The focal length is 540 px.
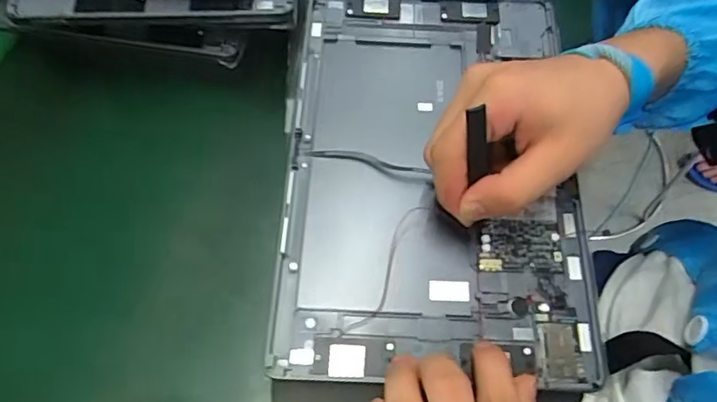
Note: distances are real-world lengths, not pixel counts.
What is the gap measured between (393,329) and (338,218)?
0.230 ft

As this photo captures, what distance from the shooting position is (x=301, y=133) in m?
0.33

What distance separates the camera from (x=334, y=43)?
0.36 meters

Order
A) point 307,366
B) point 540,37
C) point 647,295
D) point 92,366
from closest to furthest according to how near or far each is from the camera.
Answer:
point 307,366 < point 92,366 < point 540,37 < point 647,295

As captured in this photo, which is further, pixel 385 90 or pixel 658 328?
pixel 658 328

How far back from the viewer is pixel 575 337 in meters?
0.27

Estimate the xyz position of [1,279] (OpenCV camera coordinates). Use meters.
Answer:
(-0.210, 0.046, 0.331)

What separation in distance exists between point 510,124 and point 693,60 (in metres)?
0.14

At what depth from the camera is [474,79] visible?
266mm

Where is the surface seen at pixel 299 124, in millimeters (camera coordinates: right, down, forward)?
(-35, -46, 328)

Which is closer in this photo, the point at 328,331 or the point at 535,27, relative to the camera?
the point at 328,331

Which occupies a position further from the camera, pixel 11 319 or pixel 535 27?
pixel 535 27

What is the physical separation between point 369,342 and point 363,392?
2.4 centimetres

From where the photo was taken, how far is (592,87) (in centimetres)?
26.8

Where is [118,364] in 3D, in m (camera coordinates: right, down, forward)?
(-0.135, 0.092, 0.315)

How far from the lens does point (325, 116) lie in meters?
0.33

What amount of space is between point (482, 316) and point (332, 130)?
0.14 meters

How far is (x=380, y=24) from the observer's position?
0.36 m

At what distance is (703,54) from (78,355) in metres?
0.40

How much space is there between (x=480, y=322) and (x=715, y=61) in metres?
0.21

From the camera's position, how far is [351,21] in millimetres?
363

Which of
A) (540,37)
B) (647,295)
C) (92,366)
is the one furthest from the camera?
(647,295)

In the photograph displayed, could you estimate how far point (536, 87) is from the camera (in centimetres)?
25.7
